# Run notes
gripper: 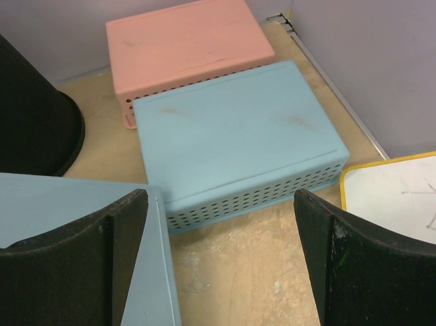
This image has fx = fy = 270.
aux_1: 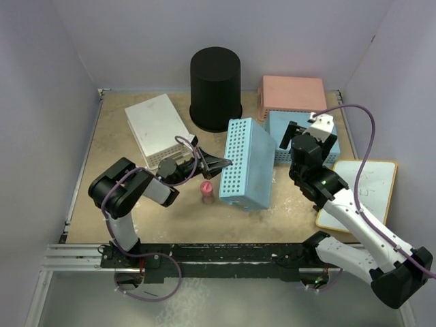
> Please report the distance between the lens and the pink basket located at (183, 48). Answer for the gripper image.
approx. 0.455 metres
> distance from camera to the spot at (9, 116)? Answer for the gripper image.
approx. 0.346 metres
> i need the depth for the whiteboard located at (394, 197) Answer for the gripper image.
approx. 0.345 metres
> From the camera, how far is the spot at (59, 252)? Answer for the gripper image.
approx. 0.070 metres
